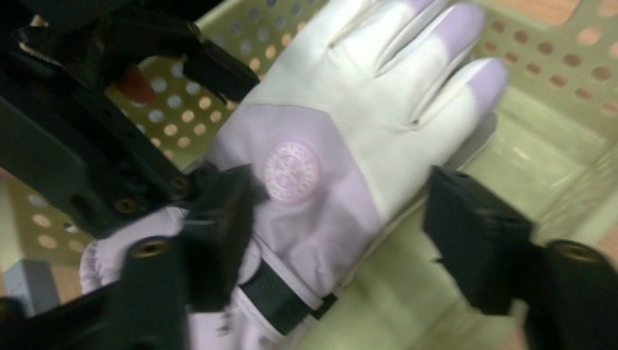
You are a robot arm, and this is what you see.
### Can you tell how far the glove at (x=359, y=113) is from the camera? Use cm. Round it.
14 cm

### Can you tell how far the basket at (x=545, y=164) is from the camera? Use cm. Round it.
19 cm

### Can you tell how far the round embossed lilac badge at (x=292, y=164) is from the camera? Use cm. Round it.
14 cm

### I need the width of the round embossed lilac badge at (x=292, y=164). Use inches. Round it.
1 in

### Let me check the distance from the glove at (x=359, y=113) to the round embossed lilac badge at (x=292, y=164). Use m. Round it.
0.04 m

